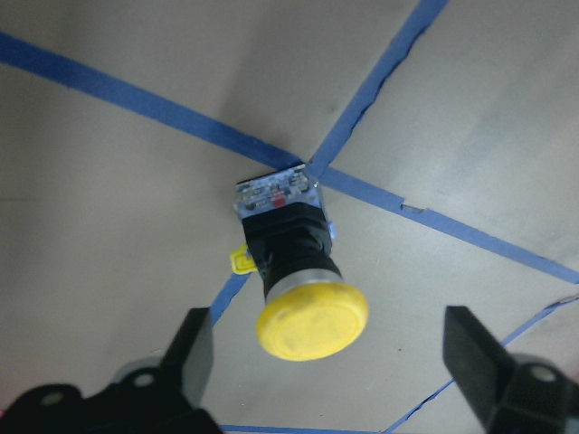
Depth-wise, the spot at [113, 193] or the spot at [124, 53]: which comes first?
Answer: spot at [124, 53]
Can you measure the spot at [113, 193] to the spot at [124, 53], in centimeters? Just the number.
Answer: 6.3
By how much does the camera's distance to the spot at [99, 257] exceed its distance to the spot at [294, 262], in centimeters? Just the number.
Answer: 4.2
Please tell me the depth of the spot at [464, 182] as seen from the camera. [centimeters] Just the number.
Answer: 21.8
In this photo, does the spot at [288, 265] lie less than 30 centimeters from the point the shot was taken from? True or false?
Answer: True.
does the spot at [57, 64] exceed 8 centimeters in distance from the camera
True or false?
Answer: True.
Work out how far the spot at [294, 262] is from the spot at [99, 257]. [centimeters] Just the number.
Answer: 10.5
